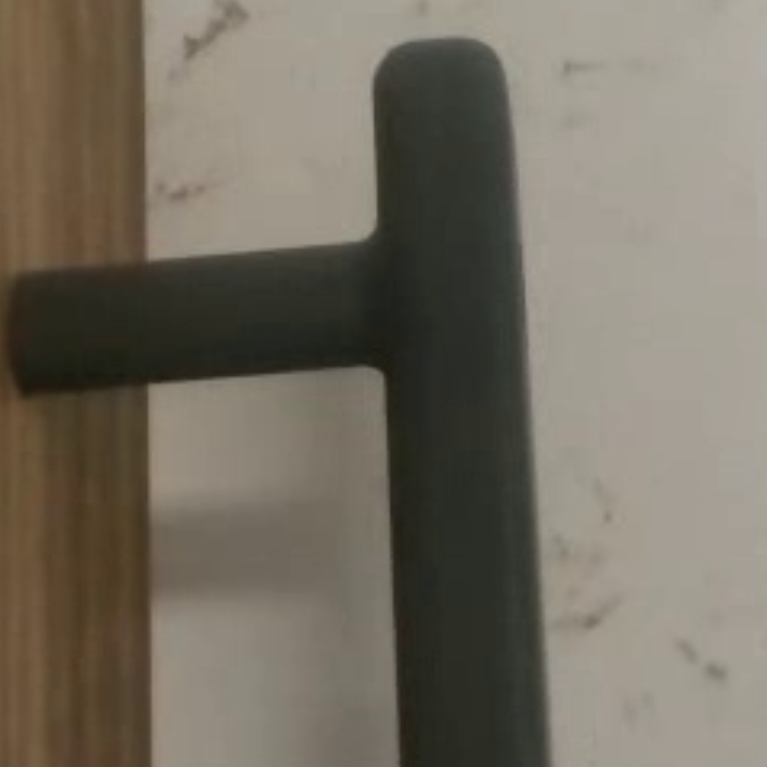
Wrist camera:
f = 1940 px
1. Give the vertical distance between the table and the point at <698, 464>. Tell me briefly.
Its height is 0.0 cm.
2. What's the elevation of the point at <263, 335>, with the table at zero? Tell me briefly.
Its height is 6.5 cm.
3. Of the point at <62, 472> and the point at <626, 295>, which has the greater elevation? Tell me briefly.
The point at <62, 472> is higher.
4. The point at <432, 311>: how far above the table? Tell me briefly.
It's 6.9 cm up.
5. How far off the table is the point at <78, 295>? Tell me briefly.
It's 6.8 cm up.
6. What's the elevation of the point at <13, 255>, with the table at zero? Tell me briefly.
It's 6.7 cm up.
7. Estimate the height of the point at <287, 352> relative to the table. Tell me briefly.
It's 6.4 cm up.
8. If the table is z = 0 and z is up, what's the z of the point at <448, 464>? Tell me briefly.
Its height is 6.9 cm.
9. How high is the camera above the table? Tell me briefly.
The camera is at 25.5 cm.
